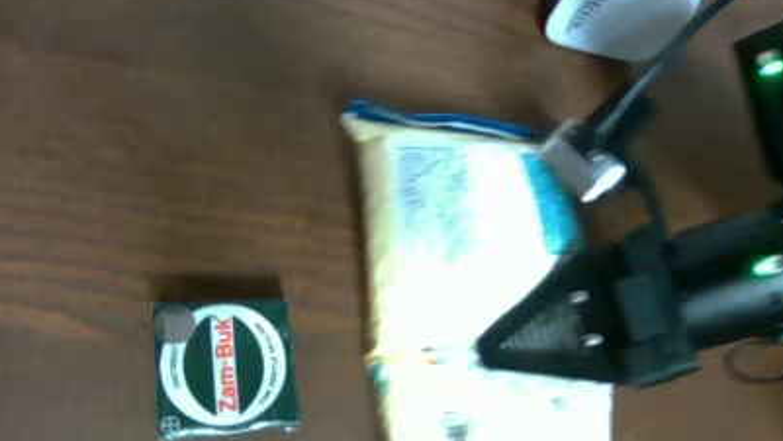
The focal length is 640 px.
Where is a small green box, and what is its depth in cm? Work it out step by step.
Position in the image: (222, 340)
Endpoints: (157, 372), (292, 367)
Apparent size = √((292 - 157)² + (372 - 367)²) = 135 px
Physical size ≈ 6.0 cm
Distance from the camera = focal length × physical size / apparent size = 640 × 6.0 / 135 = 28.4 cm
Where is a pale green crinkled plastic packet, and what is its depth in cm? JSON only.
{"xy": [496, 430], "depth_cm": 32.6}
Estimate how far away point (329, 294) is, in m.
0.341
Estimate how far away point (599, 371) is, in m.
0.296
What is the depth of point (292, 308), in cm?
33.3
